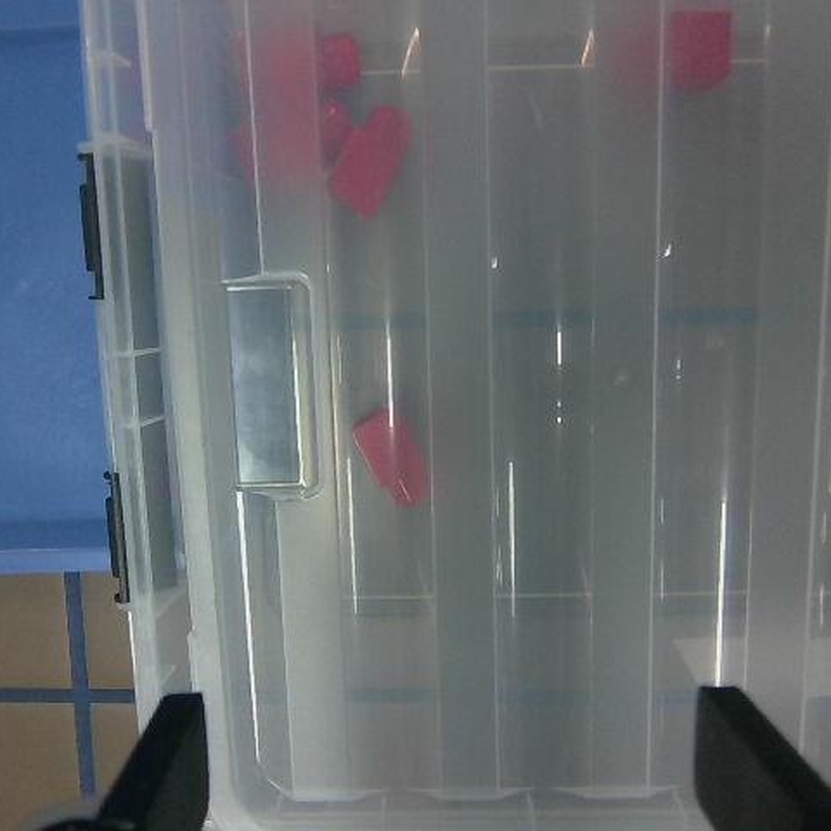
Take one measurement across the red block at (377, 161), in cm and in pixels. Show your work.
Physical span ≈ 2.1 cm
Opposite edges: (345, 143), (397, 172)
Span in pixels = sqrt((397 - 345)^2 + (172 - 143)^2) = 60 px
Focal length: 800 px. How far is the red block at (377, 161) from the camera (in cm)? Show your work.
Distance = focal length * physical span / span in pixels = 800 * 2.1 / 60 = 28.0 cm
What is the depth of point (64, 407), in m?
0.483
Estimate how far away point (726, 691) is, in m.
0.140
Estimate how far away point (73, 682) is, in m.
0.516
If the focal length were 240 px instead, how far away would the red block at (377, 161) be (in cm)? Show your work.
Distance = focal length * physical span / span in pixels = 240 * 2.1 / 60 = 8.4 cm
